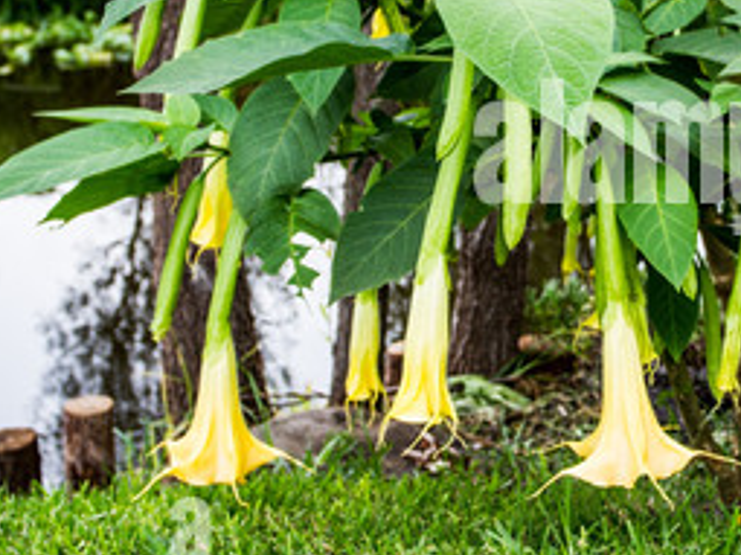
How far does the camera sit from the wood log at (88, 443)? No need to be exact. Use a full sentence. Measured from the camera, the wood log at (88, 443) is 130in away.
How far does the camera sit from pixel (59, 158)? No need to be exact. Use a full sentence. Measured from the camera, pixel (59, 158) is 71in away.
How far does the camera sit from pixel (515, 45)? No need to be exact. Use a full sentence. Measured from the camera, pixel (515, 45) is 62in away.
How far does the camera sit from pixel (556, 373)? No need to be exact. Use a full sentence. Measured from the camera, pixel (556, 373) is 164in away.
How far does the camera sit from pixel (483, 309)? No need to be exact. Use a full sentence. Measured from the camera, pixel (483, 309) is 156in away.
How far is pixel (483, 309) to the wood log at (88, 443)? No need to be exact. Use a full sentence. Pixel (483, 309) and the wood log at (88, 443) are 38in apart.
